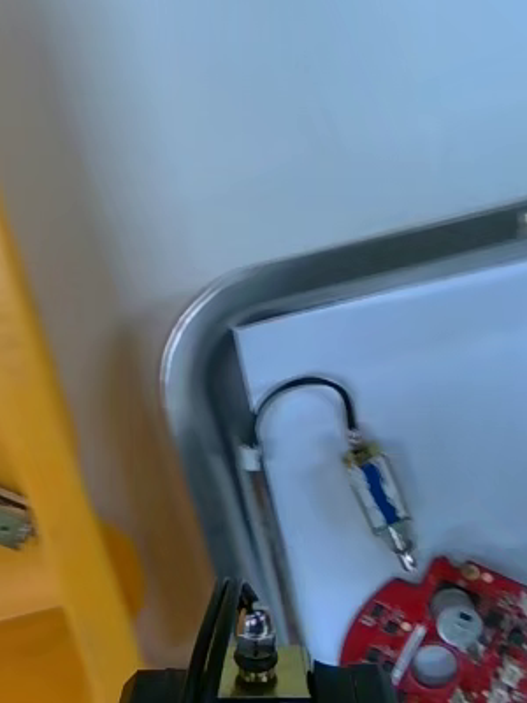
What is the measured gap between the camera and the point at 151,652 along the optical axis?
0.272 m

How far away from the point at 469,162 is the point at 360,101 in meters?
0.045

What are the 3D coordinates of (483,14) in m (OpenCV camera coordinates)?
(0.076, -0.116, 0.239)

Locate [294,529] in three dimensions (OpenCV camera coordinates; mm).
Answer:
(12, 68, 264)

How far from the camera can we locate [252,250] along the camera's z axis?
247 mm

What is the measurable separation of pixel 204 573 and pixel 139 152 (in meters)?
0.159

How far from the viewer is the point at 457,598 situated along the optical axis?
25.8 centimetres

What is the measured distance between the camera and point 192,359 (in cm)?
22.5

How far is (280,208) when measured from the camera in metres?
0.245

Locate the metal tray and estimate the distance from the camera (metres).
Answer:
(201, 398), 0.231 metres

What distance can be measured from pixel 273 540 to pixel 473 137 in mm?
165

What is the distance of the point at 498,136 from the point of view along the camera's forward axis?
0.810 ft

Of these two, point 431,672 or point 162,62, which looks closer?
point 162,62

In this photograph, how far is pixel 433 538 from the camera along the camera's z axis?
269 millimetres

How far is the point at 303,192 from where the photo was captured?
245 millimetres

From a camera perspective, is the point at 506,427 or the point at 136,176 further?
the point at 506,427

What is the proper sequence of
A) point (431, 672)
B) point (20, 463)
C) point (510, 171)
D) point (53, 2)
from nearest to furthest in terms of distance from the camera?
point (20, 463) → point (53, 2) → point (510, 171) → point (431, 672)

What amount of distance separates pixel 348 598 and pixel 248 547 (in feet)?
0.167
